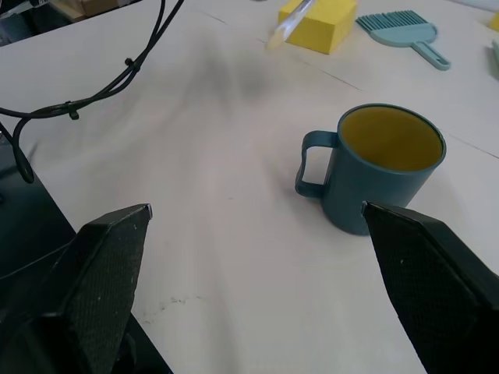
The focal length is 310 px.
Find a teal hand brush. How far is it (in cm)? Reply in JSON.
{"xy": [395, 29], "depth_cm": 53.3}
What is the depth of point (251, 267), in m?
0.27
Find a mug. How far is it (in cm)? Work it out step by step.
Position in the image: (404, 140)
Edge pixels: (323, 208), (408, 110)
Size in pixels = √((408 - 323)² + (208 - 110)²) = 130 px
Physical size ≈ 11.1 cm
Distance = focal length × physical size / size in pixels = 310 × 11.1 / 130 = 26.5 cm
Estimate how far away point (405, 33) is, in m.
0.53
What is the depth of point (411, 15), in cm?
56.6
